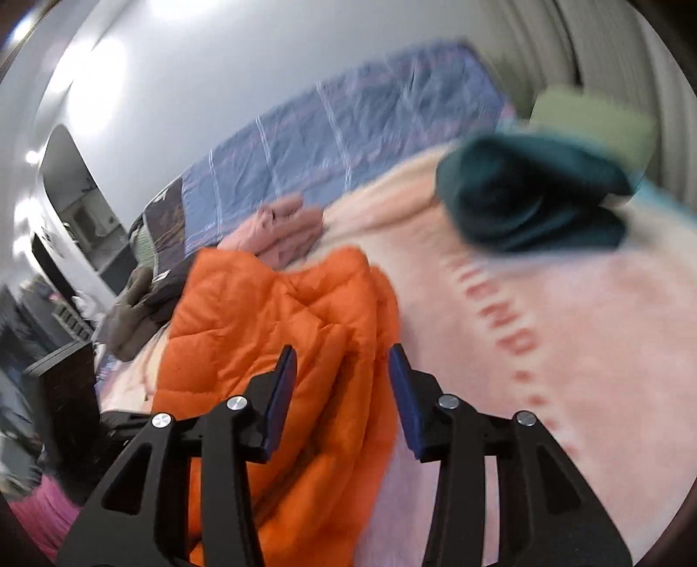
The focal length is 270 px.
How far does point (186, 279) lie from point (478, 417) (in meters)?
0.62

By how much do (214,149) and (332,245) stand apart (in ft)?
3.18

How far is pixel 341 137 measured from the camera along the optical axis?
90.4cm

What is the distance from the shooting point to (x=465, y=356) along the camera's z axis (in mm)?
187

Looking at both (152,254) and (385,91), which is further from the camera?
(152,254)

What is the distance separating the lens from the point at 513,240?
0.745ft

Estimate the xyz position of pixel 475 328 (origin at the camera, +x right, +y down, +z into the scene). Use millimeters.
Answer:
(106, 37, 199)

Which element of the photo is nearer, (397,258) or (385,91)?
(397,258)

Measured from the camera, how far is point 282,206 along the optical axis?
1.750 feet

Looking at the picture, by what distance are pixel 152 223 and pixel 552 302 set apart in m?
1.71

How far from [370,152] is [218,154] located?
725 millimetres

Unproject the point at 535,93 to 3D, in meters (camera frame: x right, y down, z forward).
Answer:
(0.840, -0.840, 0.725)

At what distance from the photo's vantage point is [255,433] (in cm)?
6.5

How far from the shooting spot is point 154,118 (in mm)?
1000

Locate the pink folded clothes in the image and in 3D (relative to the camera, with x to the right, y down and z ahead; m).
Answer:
(283,231), at (-0.112, -0.095, 0.477)

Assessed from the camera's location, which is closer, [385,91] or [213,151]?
[385,91]

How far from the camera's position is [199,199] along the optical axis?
1.10m

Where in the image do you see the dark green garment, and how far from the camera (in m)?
(532, 201), 0.213 m

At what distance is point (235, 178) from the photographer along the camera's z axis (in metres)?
1.05
